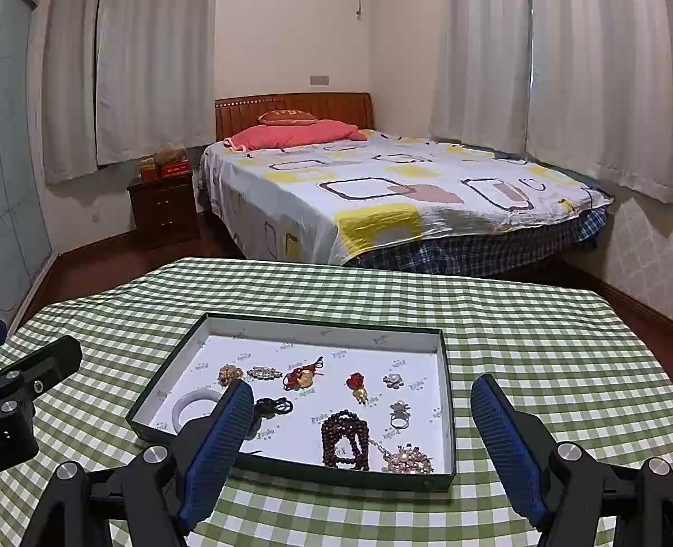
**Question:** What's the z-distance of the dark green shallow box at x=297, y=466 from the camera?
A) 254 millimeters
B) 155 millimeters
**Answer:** A)

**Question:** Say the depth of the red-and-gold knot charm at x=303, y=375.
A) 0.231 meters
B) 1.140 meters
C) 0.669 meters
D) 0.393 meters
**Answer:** D)

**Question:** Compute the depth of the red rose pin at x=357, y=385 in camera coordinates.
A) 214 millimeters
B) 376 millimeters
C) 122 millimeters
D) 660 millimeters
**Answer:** B)

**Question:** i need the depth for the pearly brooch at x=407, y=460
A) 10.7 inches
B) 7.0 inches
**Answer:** A)

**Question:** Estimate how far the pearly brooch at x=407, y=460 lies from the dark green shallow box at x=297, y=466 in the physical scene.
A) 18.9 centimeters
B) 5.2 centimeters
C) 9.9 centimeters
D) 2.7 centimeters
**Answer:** C)

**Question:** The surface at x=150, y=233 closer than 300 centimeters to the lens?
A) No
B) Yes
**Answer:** B)

